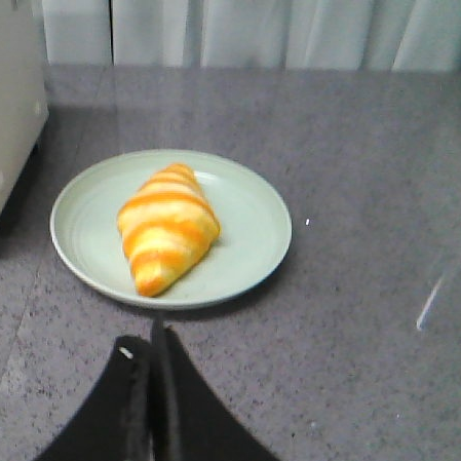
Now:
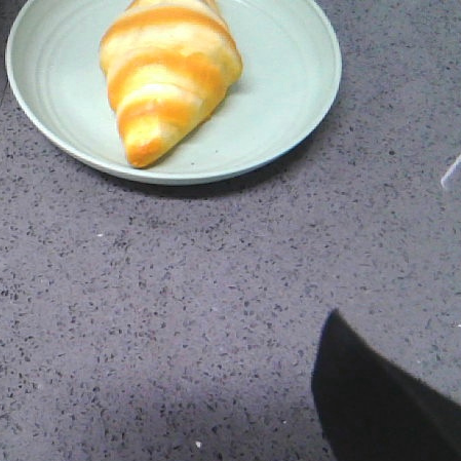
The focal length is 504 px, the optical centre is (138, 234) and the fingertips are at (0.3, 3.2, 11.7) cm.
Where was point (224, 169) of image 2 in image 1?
[210, 298]
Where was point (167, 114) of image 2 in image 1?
[166, 260]
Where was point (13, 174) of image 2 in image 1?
[50, 304]
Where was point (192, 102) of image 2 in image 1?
[184, 252]
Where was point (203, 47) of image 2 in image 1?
[191, 216]
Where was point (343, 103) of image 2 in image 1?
[298, 254]
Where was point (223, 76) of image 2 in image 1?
[206, 235]
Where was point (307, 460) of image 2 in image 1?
out of view
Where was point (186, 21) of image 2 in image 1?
[178, 199]
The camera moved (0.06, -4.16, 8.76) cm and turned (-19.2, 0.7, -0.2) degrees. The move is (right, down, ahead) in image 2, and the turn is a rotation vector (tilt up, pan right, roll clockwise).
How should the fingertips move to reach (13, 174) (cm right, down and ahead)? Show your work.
Same point in image 1: (50, 304)
Lens distortion: small
With the camera's turn undone = (50, 304) rotated by (19.2, -0.7, 0.2) degrees = (43, 133)
Disparity in y = 133 - 174 = -41 px
Pixels from centre = 133 - 234 = -101 px
Depth = (focal length · move down - pixels from centre · move ahead) / disparity = (504 · (-4.16) - (-101) · 8.76) / (-41) = (-2096.64 - (-884.76)) / (-41) = -1211.88 / (-41) = 29.6 cm
Right of the camera = (x - centre x) · depth / focal length = (13 - 138) · 29.6 / 504 = -7.3 cm
Down from the camera = (y - centre y) · depth / focal length = (174 - 234) · 29.6 / 504 = -3.5 cm
From the fingertips = (right, down, depth) - fingertips = (-7.3, -3.5, 29.6) - (0.3, 3.2, 11.7) = (-7.6, -6.7, 17.9) cm
Would the fingertips close on that exact spot? no
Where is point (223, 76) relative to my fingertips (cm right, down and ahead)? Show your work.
Same point in image 1: (206, 235)
Lens distortion: small
With the camera's turn undone = (206, 235) rotated by (19.2, -0.7, 0.2) degrees = (204, 60)
Disparity in x = 204 - 223 = -19 px
Pixels from centre = 204 - 138 = 66 px
Depth = (focal length · move right - pixels from centre · move ahead) / disparity = (504 · 0.06 - 66 · 8.76) / (-19) = (30.24 - 578.16) / (-19) = -547.92 / (-19) = 28.8 cm
Right of the camera = (x - centre x) · depth / focal length = (223 - 138) · 28.8 / 504 = 4.9 cm
Down from the camera = (y - centre y) · depth / focal length = (76 - 234) · 28.8 / 504 = -9.0 cm
From the fingertips = (right, down, depth) - fingertips = (4.9, -9.0, 28.8) - (0.3, 3.2, 11.7) = (4.6, -12.2, 17.1) cm
Would the fingertips close on that exact spot? no
